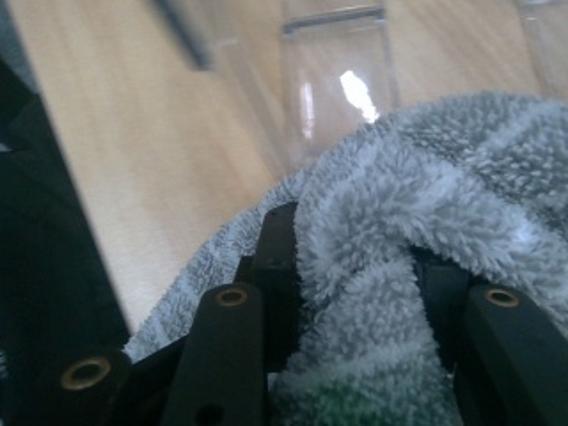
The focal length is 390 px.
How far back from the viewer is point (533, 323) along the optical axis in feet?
0.196

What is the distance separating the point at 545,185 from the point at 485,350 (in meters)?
0.041

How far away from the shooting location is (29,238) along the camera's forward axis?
0.789 feet

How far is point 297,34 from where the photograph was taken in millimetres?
164

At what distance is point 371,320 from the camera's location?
0.235ft

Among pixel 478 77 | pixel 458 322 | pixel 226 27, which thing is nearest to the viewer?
pixel 458 322

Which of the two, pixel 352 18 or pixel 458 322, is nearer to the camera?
pixel 458 322

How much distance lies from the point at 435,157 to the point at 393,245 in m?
0.022

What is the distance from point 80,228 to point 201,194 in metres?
0.141

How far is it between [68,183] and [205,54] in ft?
0.488

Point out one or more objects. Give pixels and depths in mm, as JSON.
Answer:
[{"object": "grey fluffy cloth", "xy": [503, 187], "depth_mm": 79}]

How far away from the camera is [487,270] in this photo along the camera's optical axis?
2.94 inches

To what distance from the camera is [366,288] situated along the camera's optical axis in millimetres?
75

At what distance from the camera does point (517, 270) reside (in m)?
0.075

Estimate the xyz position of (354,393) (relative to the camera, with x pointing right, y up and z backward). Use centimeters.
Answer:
(1.3, -3.2, -6.8)

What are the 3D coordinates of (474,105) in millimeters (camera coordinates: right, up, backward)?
(43, 24, -83)

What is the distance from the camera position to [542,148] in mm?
78

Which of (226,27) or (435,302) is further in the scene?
(226,27)
